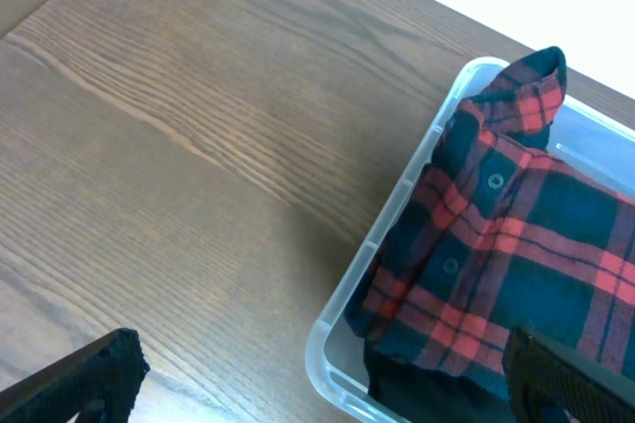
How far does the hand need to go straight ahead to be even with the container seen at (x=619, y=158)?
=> That'd be 21.5 centimetres.
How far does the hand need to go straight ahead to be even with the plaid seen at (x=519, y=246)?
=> That'd be 15.1 centimetres.
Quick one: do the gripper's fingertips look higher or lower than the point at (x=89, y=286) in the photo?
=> In the photo, the gripper's fingertips appear lower than the point at (x=89, y=286).
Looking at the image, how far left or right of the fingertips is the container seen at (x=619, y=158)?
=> 23.9 centimetres to the right, approximately.
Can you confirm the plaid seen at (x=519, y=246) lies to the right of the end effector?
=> yes
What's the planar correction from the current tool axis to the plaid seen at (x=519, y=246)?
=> You'd move 13.9 centimetres to the right and 6.1 centimetres down.
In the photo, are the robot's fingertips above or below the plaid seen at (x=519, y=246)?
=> In the photo, the robot's fingertips are below the plaid seen at (x=519, y=246).
